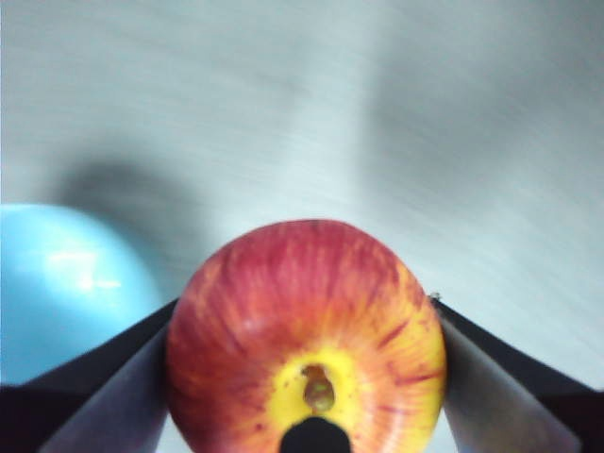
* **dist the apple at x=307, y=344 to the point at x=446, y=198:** 16.9 cm
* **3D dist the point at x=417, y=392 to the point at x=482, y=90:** 17.8 cm
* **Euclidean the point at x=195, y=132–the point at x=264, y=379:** 19.3 cm
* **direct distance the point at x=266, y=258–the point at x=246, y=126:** 16.5 cm
